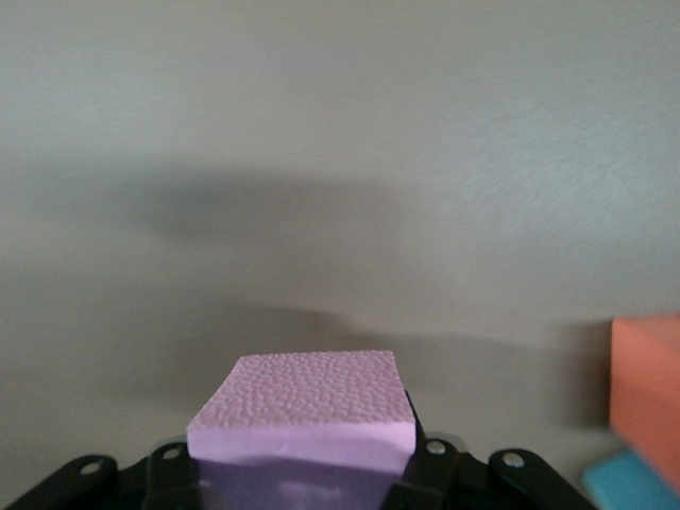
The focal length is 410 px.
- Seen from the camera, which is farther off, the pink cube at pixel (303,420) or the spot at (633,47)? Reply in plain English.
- The spot at (633,47) sits farther back.
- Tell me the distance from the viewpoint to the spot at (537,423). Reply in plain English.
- Roughly 0.218 metres from the viewpoint.
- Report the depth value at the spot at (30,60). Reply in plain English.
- About 0.208 metres.
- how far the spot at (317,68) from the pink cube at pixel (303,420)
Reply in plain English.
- Just about 0.160 metres.
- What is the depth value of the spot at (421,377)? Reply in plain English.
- The spot at (421,377) sits about 0.218 metres away.
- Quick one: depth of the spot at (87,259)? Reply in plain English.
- 0.222 metres, roughly.
